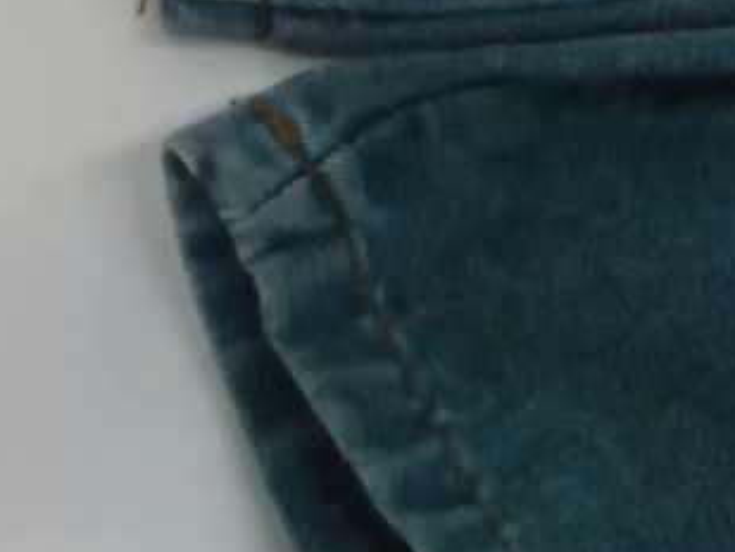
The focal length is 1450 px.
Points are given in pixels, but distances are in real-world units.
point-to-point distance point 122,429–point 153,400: 0.6 cm
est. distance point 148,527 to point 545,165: 8.2 cm
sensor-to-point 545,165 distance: 22.2 cm
